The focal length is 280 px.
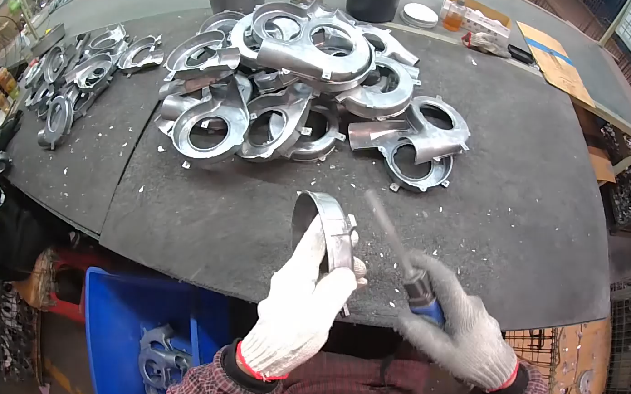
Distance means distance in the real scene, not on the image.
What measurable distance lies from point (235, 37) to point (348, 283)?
1.750 ft

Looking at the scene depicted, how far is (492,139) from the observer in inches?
21.77

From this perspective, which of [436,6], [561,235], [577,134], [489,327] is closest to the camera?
[489,327]

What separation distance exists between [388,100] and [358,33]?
15.0 cm

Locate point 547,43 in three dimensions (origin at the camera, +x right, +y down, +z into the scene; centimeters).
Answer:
(99.7, -68.3, 76.7)

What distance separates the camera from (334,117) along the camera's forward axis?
53.9cm

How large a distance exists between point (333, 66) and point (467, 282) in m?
0.446

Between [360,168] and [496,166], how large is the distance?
31.5 centimetres

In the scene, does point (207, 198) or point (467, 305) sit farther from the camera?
point (207, 198)

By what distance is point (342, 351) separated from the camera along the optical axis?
0.521 metres

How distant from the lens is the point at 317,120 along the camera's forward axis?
555 millimetres

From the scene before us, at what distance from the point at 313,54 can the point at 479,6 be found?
0.816 meters

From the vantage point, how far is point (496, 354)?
0.205 meters

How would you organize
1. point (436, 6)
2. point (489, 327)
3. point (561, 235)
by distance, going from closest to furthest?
1. point (489, 327)
2. point (561, 235)
3. point (436, 6)

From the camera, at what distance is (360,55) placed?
17.89 inches

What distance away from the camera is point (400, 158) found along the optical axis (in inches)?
20.86

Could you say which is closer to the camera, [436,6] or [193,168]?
[193,168]

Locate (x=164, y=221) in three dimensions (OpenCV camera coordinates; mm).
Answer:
(-293, 49, 484)

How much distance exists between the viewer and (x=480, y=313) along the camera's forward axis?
0.734 ft

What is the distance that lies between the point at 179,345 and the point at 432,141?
992 millimetres

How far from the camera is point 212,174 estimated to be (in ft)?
1.711

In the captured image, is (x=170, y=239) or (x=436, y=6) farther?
(x=436, y=6)

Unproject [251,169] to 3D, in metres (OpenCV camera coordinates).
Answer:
(-0.123, -0.052, 0.526)
